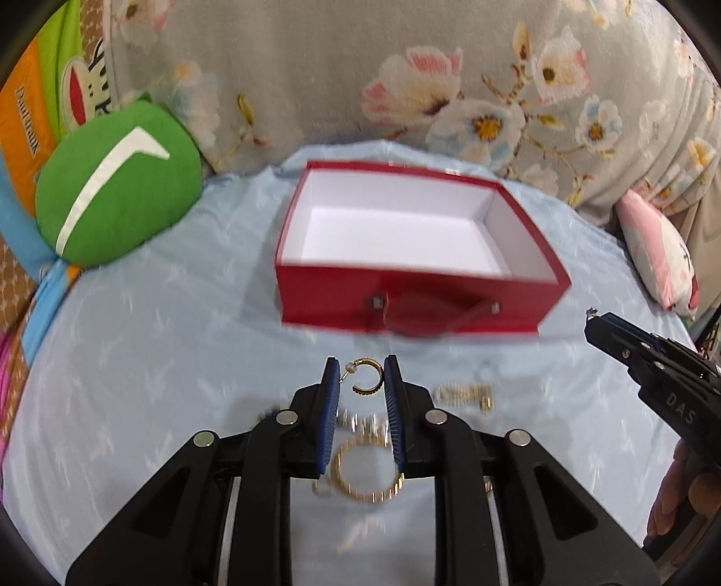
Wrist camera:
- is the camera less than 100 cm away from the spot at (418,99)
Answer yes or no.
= yes
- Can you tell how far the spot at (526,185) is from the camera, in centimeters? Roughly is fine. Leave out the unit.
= 56
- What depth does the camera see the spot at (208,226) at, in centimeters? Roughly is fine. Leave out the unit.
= 40
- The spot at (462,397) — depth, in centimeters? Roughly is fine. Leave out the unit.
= 24
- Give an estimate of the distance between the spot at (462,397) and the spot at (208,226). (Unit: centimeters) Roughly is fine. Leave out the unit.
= 43
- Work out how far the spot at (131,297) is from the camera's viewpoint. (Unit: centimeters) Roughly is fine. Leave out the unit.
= 29
